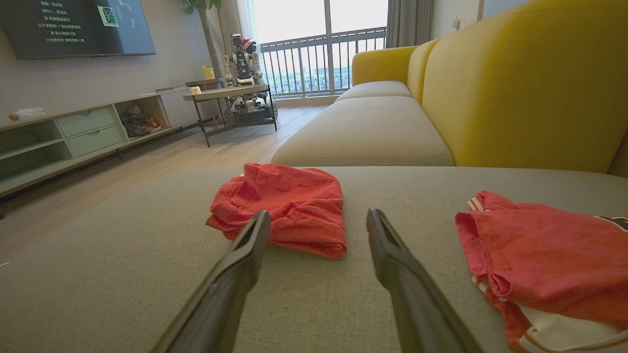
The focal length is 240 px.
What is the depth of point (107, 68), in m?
2.200
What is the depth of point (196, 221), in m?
0.378
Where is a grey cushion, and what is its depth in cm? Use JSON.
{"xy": [99, 285], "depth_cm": 29.2}
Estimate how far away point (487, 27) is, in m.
0.578
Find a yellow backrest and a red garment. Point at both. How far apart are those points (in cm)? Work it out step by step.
Yellow backrest: at (526, 84), depth ~ 49.1 cm
Red garment: at (297, 192), depth ~ 33.3 cm
Offset across the image ~ 52.4 cm
Depth offset = 49.1 - 33.3 = 15.8 cm
Straight-line distance = sqrt(offset across the image**2 + depth offset**2) = sqrt(52.4**2 + 15.8**2) = 54.7 cm
